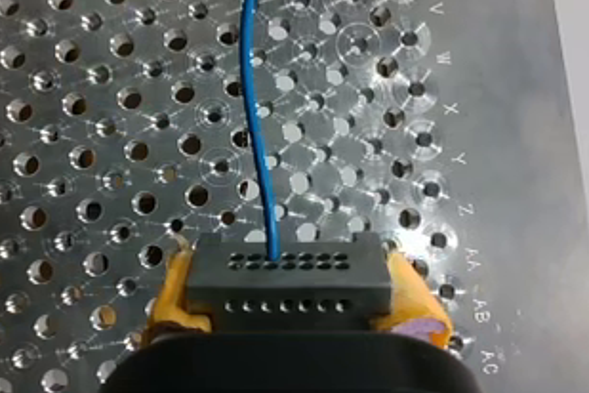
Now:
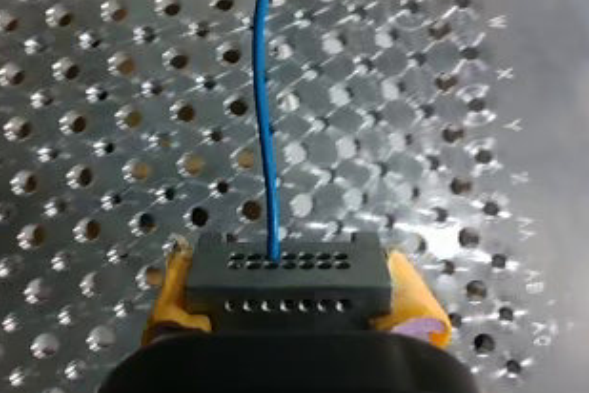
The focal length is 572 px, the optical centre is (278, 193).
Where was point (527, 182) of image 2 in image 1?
[473, 213]
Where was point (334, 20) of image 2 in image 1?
[285, 58]
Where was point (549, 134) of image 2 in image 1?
[495, 166]
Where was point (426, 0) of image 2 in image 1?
[374, 38]
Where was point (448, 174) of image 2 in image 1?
[399, 206]
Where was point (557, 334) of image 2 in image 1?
[505, 360]
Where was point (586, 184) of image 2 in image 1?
[530, 213]
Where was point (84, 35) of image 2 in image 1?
[37, 76]
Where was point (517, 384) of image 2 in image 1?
out of view
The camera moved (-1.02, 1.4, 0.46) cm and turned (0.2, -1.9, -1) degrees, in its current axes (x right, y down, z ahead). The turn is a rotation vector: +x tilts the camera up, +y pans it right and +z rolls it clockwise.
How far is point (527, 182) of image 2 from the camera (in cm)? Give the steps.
In image 1: (473, 213)
Lens distortion: small
With the camera's turn undone = (473, 213) rotated by (-0.2, 1.9, 1) degrees = (494, 219)
Disparity in y = 219 - 182 = 37 px
Pixels from centre = 219 - 193 = 26 px
Depth = (focal length × move down - pixels from centre × move ahead) / disparity = (572 × 1.4 - 26 × 0.46) / 37 = (800.8 - 11.96) / 37 = 788.84 / 37 = 21.3 cm
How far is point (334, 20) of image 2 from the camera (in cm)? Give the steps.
In image 1: (285, 58)
Lens distortion: small
With the camera's turn undone = (285, 58) rotated by (-0.2, 1.9, 1) degrees = (306, 60)
Disparity in y = 60 - 20 = 40 px
Pixels from centre = 60 - 193 = -133 px
Depth = (focal length × move down - pixels from centre × move ahead) / disparity = (572 × 1.4 - (-133) × 0.46) / 40 = (800.8 - (-61.18)) / 40 = 861.98 / 40 = 21.5 cm
